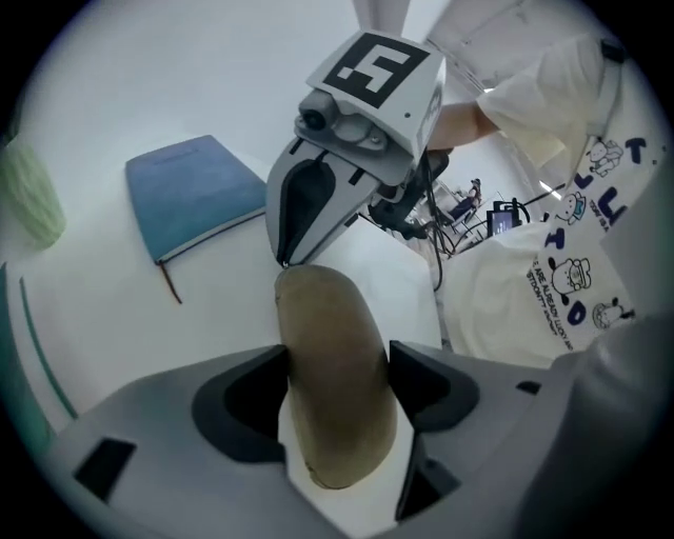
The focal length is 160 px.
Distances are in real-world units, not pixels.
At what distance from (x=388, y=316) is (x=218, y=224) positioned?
23.7 cm

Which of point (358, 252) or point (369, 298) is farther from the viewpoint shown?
point (358, 252)

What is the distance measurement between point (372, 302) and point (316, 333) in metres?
0.145

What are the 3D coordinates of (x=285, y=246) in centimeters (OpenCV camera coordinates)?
(-4.4, -1.8, 12.9)

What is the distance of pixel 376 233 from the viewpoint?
0.307m

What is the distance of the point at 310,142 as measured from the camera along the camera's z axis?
0.360ft

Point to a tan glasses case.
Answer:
[326,315]

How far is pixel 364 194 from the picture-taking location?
0.104 meters

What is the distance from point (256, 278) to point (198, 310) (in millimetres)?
56

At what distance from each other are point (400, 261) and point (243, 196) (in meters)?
0.291

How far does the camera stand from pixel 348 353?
0.075 meters

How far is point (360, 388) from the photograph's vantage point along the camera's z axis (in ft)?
0.221

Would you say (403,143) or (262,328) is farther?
(262,328)

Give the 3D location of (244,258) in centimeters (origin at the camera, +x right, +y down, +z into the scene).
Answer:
(-9.0, -1.0, 13.9)

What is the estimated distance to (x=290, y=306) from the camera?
9.6 centimetres

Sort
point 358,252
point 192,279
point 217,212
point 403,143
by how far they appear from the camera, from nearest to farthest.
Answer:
point 403,143
point 192,279
point 217,212
point 358,252

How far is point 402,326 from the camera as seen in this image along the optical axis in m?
0.229

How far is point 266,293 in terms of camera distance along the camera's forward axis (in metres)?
0.136
